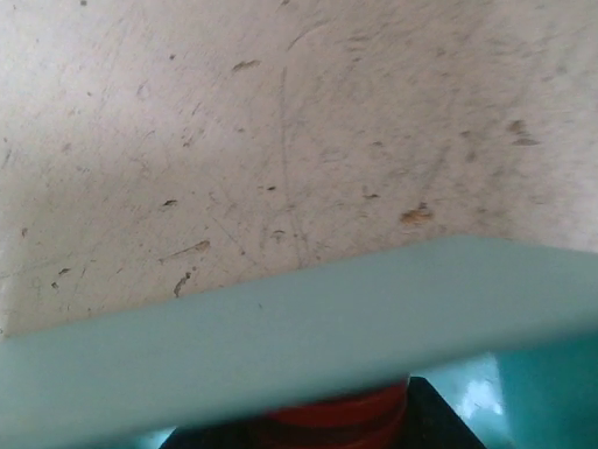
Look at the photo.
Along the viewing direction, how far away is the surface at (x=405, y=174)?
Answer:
11.2 cm.
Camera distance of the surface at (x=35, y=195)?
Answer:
11.4 cm.
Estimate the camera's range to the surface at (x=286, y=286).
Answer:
10.4 cm.
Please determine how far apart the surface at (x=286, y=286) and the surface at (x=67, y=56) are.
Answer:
7.4 cm.
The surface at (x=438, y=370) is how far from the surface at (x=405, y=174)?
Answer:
5.2 cm.
